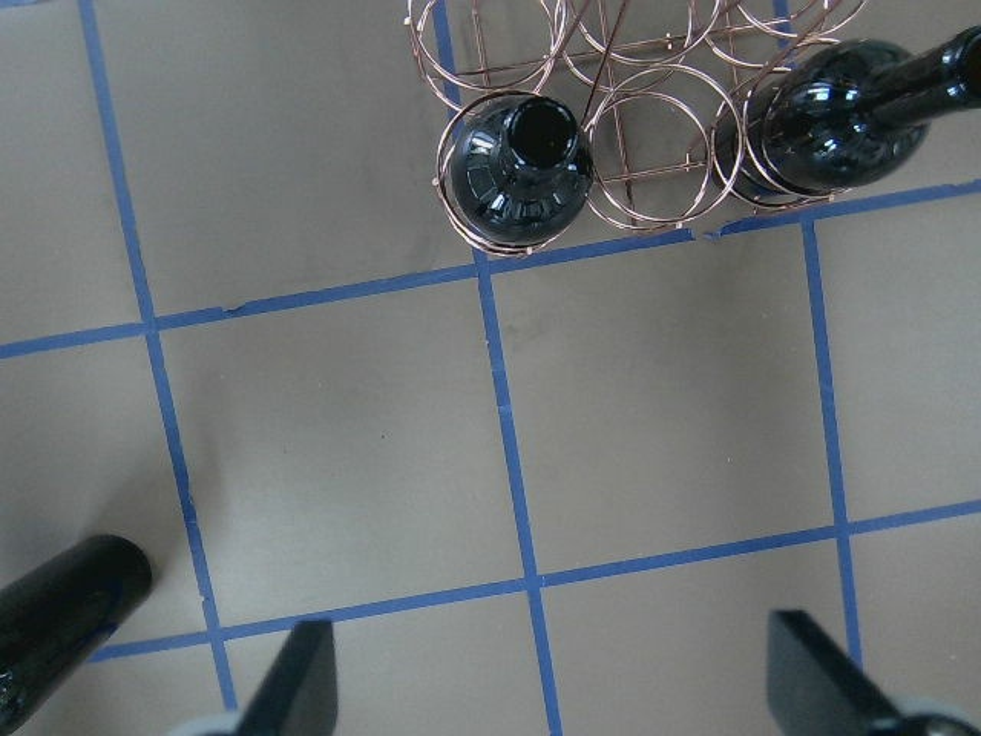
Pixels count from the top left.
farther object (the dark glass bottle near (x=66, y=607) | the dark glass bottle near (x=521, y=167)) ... The dark glass bottle near (x=66, y=607).
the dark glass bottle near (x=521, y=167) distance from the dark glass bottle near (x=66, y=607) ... 39.4cm.
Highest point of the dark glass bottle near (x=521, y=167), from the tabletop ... 25.7cm.
